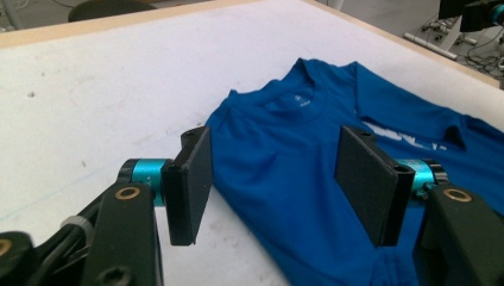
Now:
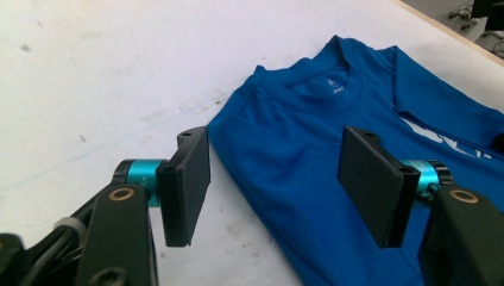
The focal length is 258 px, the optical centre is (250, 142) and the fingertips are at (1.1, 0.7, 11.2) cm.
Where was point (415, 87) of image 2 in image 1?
[374, 95]
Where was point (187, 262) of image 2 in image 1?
[176, 256]
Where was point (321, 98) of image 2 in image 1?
[289, 112]
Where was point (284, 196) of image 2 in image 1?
[257, 194]
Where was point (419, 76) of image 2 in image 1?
[377, 85]
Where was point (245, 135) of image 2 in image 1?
[223, 147]
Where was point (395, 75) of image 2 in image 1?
[356, 86]
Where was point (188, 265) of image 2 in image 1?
[177, 257]
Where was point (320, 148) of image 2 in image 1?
[290, 154]
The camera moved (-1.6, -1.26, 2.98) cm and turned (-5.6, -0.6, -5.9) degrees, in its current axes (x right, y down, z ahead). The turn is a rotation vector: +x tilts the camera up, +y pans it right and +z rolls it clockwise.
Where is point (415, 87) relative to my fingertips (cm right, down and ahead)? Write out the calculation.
In image 1: (374, 95)
Lens distortion: small
With the camera's turn undone = (374, 95) rotated by (5.6, 0.6, 5.9) degrees = (386, 82)
Disparity in x = 386 − 415 = -29 px
Pixels from centre = 386 − 250 = 136 px
Depth = (focal length × move right − pixels from centre × move ahead) / disparity = (258 × (-1.6) − 136 × 2.98) / (-29) = (-412.8 − 405.28) / (-29) = -818.08 / (-29) = 28.2 cm
Right of the camera ≈ 18.2 cm
Down from the camera ≈ -6.0 cm
Offset = (right, down, depth) − fingertips = (18.2, -6.0, 28.2) − (1.1, 0.7, 11.2) = (17.1, -6.7, 17.0) cm
Between the fingers? no
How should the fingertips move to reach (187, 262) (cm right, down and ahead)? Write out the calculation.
In image 1: (176, 256)
Lens distortion: small
With the camera's turn undone = (176, 256) rotated by (5.6, 0.6, 5.9) degrees = (172, 219)
Disparity in y = 219 − 262 = -43 px
Pixels from centre = 219 − 142 = 77 px
Depth = (focal length × move down − pixels from centre × move ahead) / disparity = (258 × (-1.26) − 77 × 2.98) / (-43) = (-325.08 − 229.46) / (-43) = -554.54 / (-43) = 12.9 cm
Right of the camera = (x − centre x) × depth / focal length = (187 − 250) × 12.9 / 258 = -3.2 cm
Down from the camera = (y − centre y) × depth / focal length = (262 − 142) × 12.9 / 258 = 6.0 cm
Offset = (right, down, depth) − fingertips = (-3.2, 6.0, 12.9) − (1.1, 0.7, 11.2) = (-4.3, 5.3, 1.7) cm
Between the fingers? no
